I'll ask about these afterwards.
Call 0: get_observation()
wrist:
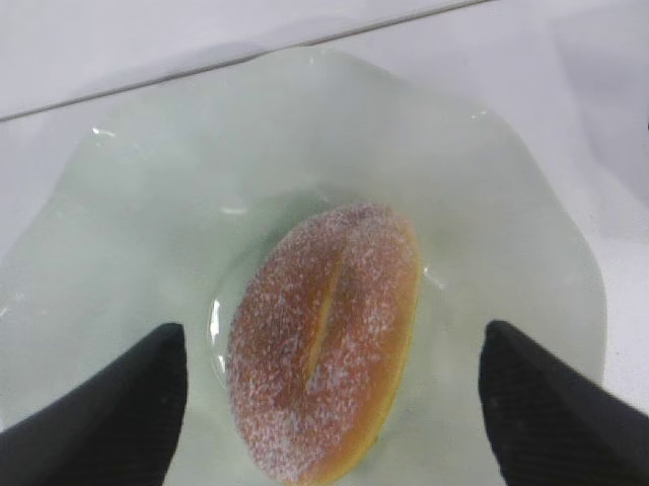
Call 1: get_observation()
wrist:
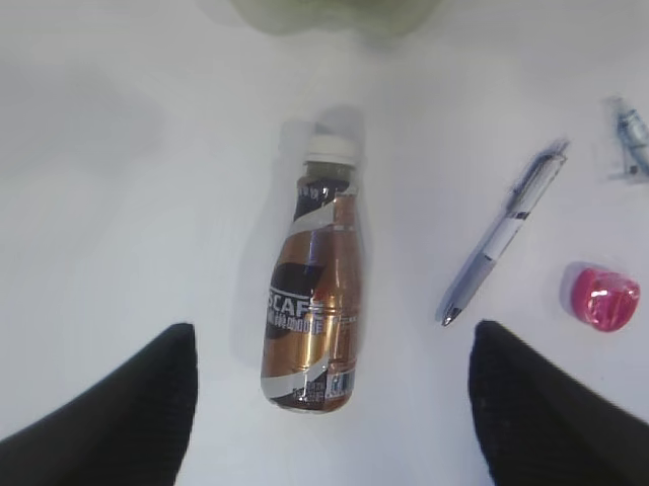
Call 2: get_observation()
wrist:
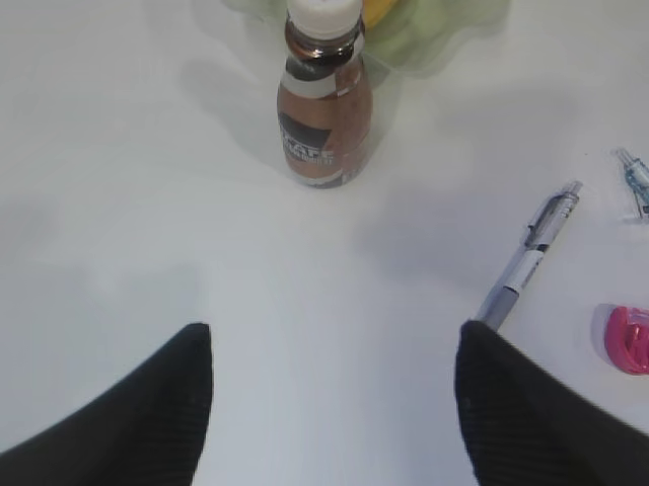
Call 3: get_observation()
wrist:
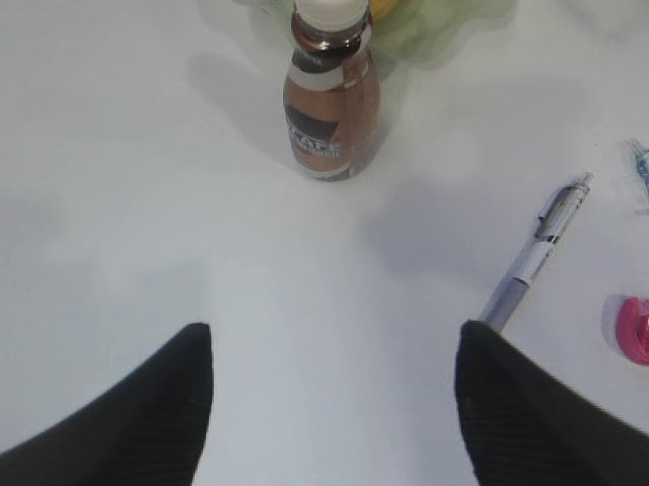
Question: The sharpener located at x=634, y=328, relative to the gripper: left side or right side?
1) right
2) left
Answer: 1) right

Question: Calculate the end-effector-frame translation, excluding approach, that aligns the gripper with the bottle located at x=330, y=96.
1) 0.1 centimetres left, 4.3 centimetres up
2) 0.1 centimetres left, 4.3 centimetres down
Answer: 1) 0.1 centimetres left, 4.3 centimetres up

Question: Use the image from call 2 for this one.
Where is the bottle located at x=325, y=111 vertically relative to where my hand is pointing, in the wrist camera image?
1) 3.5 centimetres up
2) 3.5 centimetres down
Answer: 1) 3.5 centimetres up

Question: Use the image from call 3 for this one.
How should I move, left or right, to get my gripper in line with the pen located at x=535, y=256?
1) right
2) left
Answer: 1) right

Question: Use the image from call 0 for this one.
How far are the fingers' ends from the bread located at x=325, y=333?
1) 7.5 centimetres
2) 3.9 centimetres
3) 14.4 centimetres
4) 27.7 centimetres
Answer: 2) 3.9 centimetres

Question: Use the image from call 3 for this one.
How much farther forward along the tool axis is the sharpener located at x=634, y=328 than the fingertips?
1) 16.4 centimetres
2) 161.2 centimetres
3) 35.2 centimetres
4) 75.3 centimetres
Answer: 1) 16.4 centimetres

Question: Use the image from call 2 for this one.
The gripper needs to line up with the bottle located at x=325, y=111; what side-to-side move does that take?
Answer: 0.3 centimetres left

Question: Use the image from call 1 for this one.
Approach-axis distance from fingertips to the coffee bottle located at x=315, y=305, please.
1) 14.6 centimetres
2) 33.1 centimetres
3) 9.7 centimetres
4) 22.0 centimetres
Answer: 1) 14.6 centimetres

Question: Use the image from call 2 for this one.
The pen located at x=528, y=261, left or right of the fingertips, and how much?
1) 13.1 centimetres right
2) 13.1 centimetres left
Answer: 1) 13.1 centimetres right

